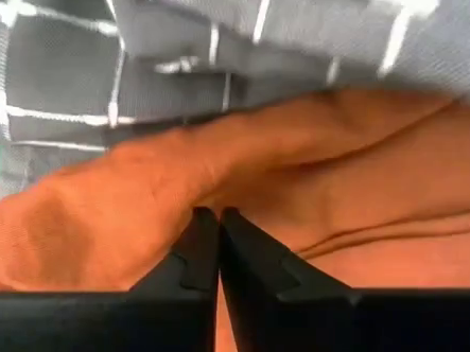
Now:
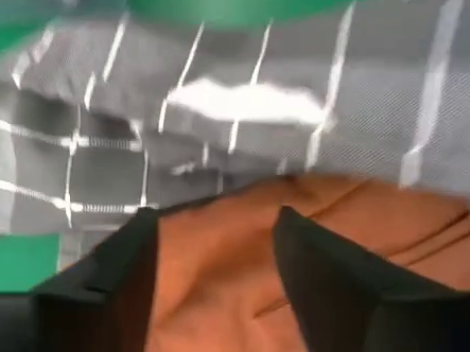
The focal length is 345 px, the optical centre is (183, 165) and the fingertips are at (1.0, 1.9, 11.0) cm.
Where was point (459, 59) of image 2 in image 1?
out of view
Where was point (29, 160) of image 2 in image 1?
out of view
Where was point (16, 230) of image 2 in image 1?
out of view
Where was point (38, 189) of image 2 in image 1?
out of view
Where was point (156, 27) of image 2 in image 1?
out of view
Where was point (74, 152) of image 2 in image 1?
[13, 23]
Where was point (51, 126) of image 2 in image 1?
out of view
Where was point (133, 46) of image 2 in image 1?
out of view
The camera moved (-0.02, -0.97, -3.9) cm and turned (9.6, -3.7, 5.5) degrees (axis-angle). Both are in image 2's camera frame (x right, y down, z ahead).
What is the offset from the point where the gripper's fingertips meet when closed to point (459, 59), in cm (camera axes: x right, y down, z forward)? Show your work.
In image 1: out of view, so can't triangulate
Estimated depth ≈ 9.4 cm
Right of the camera = (x - centre x) * depth / focal length = (459 - 183) * 9.4 / 345 = 7.5 cm
Down from the camera = (y - centre y) * depth / focal length = (59 - 165) * 9.4 / 345 = -2.9 cm
Offset = (right, down, depth) - fingertips = (7.5, -2.9, 9.4) - (1.0, 1.9, 11.0) = (6.5, -4.8, -1.6) cm
Is that point where the fingertips would close? no
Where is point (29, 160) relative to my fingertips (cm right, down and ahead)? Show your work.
In image 1: out of view, so can't triangulate
Estimated depth ≈ 14.1 cm
Right of the camera = (x - centre x) * depth / focal length = (29 - 183) * 14.1 / 345 = -6.3 cm
Down from the camera = (y - centre y) * depth / focal length = (160 - 165) * 14.1 / 345 = -0.2 cm
Offset = (right, down, depth) - fingertips = (-6.3, -0.2, 14.1) - (1.0, 1.9, 11.0) = (-7.3, -2.1, 3.1) cm
Is that point where the fingertips would close? no
